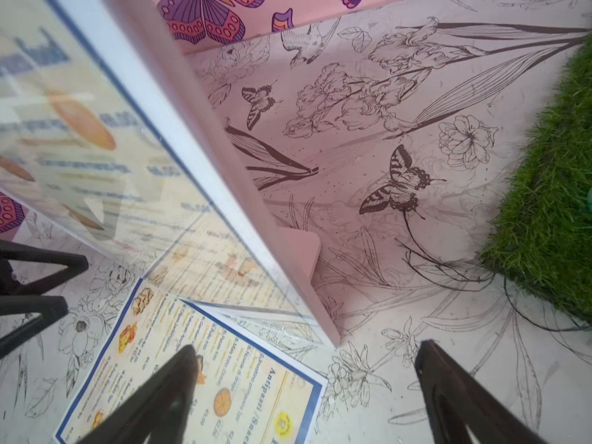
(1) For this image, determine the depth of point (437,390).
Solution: 8.2 centimetres
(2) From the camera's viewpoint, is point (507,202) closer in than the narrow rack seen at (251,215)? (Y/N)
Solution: N
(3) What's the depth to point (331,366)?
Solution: 23.8 centimetres
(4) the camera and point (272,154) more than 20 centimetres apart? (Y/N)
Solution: Y
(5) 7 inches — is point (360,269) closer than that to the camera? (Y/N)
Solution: N
